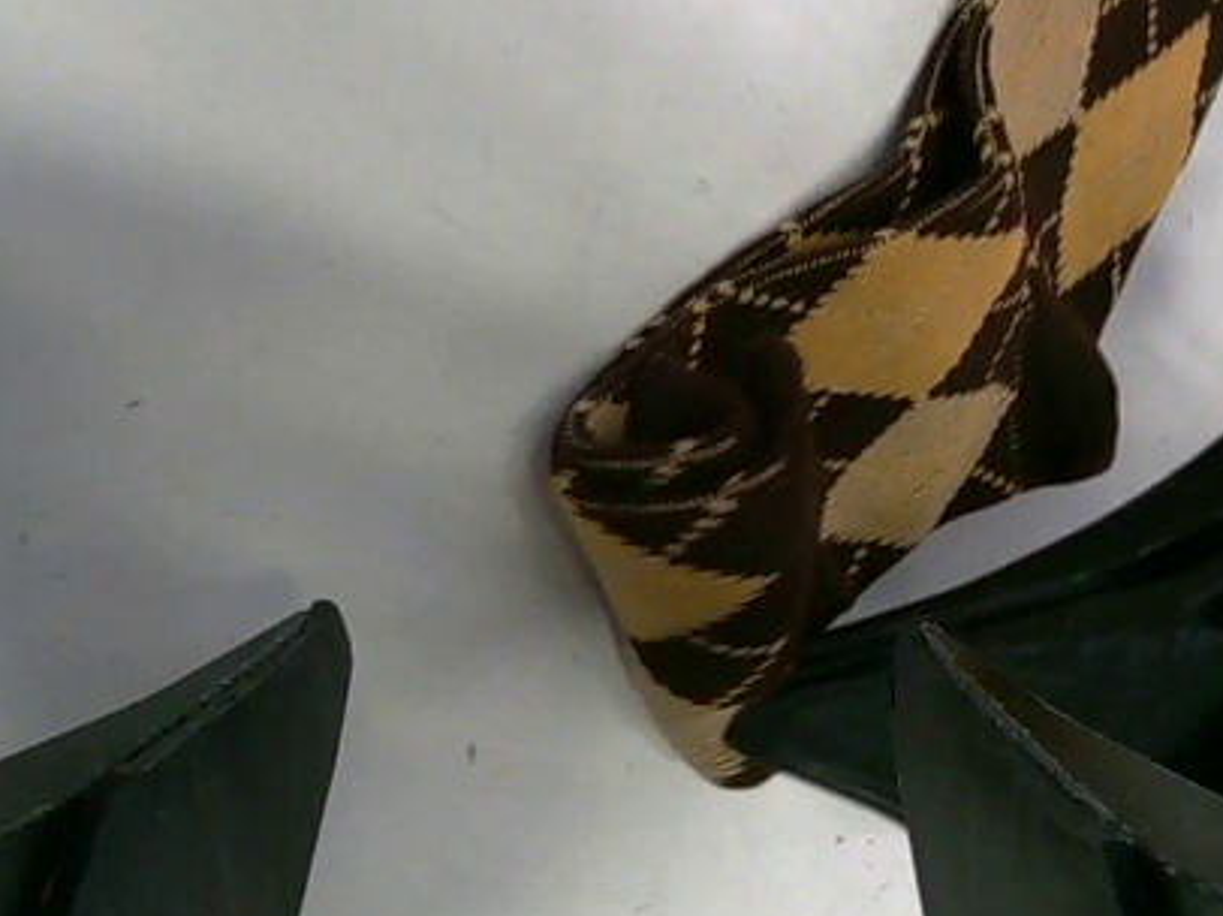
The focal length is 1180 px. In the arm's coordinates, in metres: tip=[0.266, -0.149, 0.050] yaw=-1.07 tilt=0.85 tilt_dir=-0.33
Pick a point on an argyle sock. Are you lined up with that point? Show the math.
Argyle sock: pixel (887, 369)
Spot straight below the gripper: (442, 540)
Error right in the image ≈ 0.077 m
Error up in the image ≈ 0.020 m
Image right, in the arm's axes = (cos(yaw), sin(yaw)) = (cos(-1.07), sin(-1.07)) = (0.480, -0.877)
Image up, in the arm's axes = (-sin(yaw), cos(yaw)) = (0.877, 0.480)
Move = error right * image right + error up * image up = 0.077 * (0.480, -0.877) + 0.020 * (0.877, 0.480) = (0.054, -0.058) m
Target = tip + move = (0.266, -0.149) + (0.054, -0.058) = (0.320, -0.207) m
Distance to move = sqrt(0.054^2 + (-0.058)^2) = 0.079 m
Lined up (within 0.02 m)? 0.079 >= 0.02, so no
